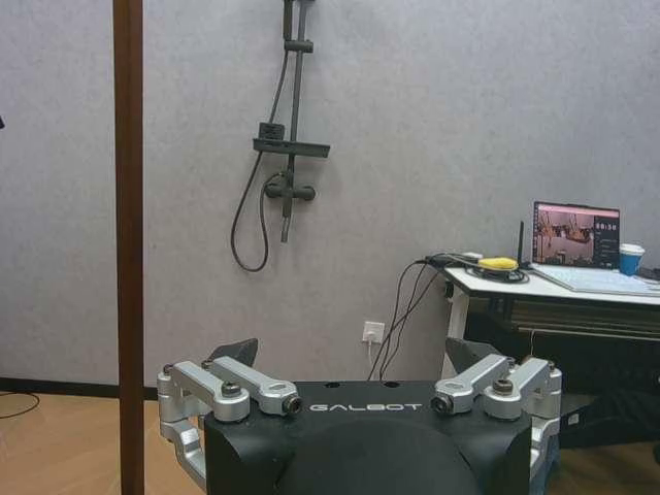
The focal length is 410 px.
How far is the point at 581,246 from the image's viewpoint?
1468 mm

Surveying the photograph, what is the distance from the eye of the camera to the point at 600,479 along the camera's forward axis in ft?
4.788

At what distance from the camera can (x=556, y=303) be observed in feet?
3.805

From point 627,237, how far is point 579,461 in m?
0.916

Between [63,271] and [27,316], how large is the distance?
25.9 centimetres

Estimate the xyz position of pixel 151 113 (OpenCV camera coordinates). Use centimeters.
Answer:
(-69.0, -53.0, 154.7)

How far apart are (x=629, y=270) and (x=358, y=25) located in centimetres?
135.9

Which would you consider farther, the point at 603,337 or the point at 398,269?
the point at 398,269

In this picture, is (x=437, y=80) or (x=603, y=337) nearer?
(x=603, y=337)

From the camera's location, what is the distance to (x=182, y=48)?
1.507 meters

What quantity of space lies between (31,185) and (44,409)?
0.903 m

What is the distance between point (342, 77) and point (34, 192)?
4.267 ft

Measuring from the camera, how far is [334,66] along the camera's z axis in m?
1.526

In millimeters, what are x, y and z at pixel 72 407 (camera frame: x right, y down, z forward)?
(-1059, 637, 1649)

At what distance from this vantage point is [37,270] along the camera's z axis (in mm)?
1664

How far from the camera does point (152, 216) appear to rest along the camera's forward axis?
1614mm

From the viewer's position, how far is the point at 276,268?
1.659m

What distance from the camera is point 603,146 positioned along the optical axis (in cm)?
159.9

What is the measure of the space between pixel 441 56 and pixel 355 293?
978 millimetres

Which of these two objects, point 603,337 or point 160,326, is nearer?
point 603,337

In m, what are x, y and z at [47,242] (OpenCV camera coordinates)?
(-1.155, -0.039, 1.643)
